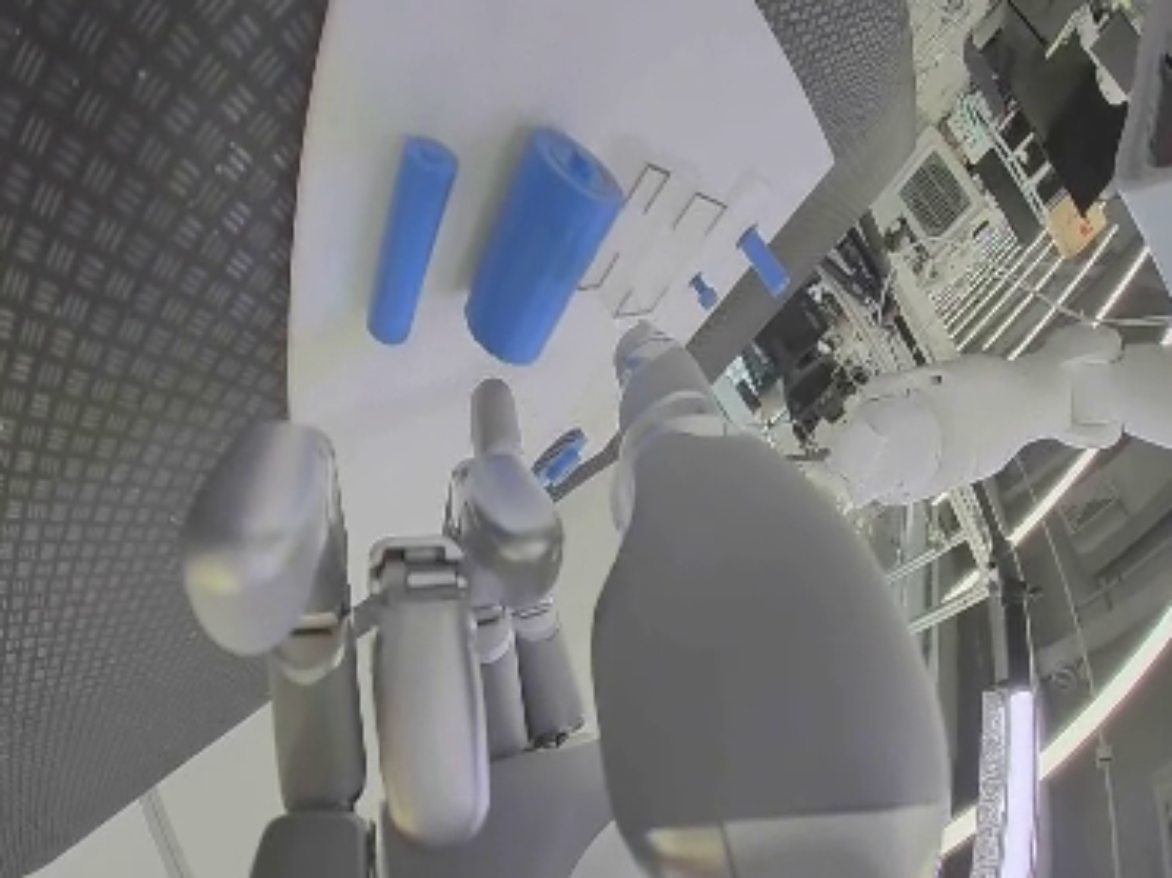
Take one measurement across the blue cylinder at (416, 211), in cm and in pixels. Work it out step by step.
Actual size ~ 4.8 cm
Opposite edges: (384, 342), (434, 140)
Size in pixels = sqrt((434 - 384)**2 + (342 - 140)**2) = 208 px
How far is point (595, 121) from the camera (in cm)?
12.5
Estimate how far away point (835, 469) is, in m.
0.401
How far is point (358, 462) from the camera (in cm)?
18.0
